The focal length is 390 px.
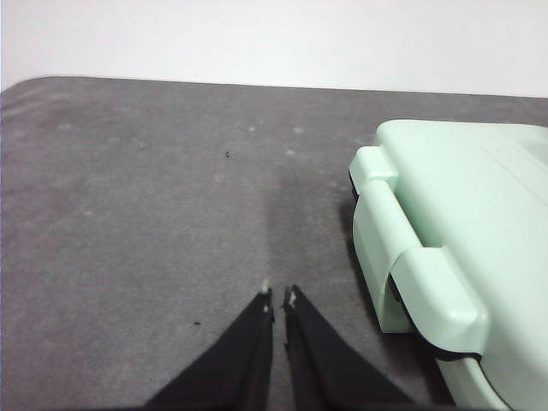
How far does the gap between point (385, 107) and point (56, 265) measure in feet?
1.699

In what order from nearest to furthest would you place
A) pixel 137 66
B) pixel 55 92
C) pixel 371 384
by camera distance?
pixel 371 384
pixel 55 92
pixel 137 66

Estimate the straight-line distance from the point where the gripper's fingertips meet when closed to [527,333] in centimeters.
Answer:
10.3

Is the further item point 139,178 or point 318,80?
point 318,80

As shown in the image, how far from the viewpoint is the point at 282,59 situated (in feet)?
2.183

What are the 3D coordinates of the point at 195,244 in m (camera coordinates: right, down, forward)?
(-0.069, 0.032, 0.318)

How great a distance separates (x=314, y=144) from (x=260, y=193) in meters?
0.139

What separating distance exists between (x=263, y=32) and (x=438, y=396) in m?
0.585

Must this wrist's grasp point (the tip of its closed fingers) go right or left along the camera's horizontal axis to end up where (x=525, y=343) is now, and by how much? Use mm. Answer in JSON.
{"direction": "right", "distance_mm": 94}

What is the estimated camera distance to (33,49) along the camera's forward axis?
627mm

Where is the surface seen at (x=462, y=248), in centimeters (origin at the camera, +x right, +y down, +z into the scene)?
(9.2, 2.2, 19.6)

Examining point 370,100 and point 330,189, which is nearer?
point 330,189

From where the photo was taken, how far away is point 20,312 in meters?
0.251

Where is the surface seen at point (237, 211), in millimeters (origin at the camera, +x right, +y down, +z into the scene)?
(-40, 5, 360)

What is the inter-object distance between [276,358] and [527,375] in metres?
0.133

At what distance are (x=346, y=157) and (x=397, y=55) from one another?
312mm

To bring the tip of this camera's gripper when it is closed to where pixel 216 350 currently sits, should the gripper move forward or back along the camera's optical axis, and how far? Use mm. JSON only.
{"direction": "back", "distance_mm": 39}

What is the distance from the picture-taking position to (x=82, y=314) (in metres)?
0.253

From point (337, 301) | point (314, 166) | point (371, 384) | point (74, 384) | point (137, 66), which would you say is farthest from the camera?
point (137, 66)

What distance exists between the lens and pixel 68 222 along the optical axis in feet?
1.083

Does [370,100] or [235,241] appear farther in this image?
[370,100]

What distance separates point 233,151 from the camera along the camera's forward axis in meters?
0.463

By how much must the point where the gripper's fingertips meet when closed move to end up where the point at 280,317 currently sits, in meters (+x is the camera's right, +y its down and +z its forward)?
(-0.001, 0.045, 0.139)

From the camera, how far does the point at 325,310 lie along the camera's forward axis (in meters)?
0.268

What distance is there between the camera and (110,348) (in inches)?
9.19

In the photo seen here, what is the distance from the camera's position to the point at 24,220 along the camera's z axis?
0.329m

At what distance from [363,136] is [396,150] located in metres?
0.239
